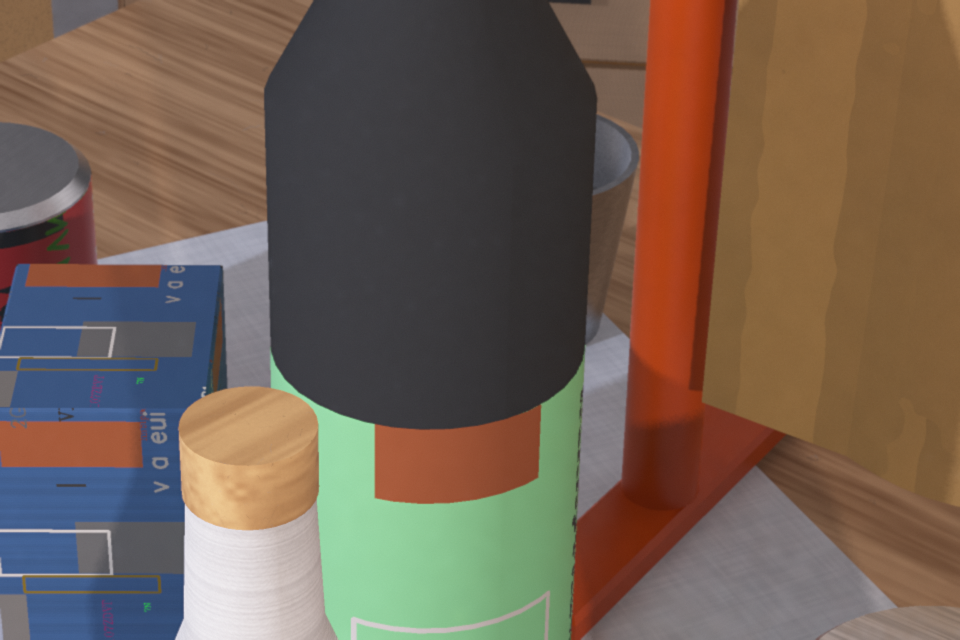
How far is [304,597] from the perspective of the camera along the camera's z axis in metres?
0.58

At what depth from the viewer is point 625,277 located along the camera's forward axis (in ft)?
3.52

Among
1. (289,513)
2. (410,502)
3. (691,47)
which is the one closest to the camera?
(289,513)

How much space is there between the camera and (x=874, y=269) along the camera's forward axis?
2.654 feet

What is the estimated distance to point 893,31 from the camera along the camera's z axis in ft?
2.53

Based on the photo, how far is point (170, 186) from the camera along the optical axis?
112.8cm

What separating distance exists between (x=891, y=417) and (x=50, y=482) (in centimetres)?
26.0

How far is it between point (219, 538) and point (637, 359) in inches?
13.32

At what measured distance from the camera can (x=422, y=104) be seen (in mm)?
661

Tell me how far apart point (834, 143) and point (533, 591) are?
16.6cm

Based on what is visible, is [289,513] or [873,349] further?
[873,349]

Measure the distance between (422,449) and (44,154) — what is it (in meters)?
0.27

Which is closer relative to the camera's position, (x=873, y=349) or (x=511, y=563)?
(x=511, y=563)

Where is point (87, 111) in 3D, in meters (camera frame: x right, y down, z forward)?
(-0.175, -0.093, 1.184)

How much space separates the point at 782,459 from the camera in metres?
0.97

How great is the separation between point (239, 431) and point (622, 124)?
0.63m

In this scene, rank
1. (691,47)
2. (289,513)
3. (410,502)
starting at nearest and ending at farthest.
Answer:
(289,513)
(410,502)
(691,47)

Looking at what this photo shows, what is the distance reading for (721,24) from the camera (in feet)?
2.69

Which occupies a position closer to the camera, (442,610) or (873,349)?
(442,610)

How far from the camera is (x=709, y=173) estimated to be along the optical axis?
848 mm

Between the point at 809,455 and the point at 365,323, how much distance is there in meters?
0.32

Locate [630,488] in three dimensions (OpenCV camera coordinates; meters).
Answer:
(0.052, 0.058, 0.918)

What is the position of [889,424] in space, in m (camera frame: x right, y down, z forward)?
(0.128, 0.033, 0.826)
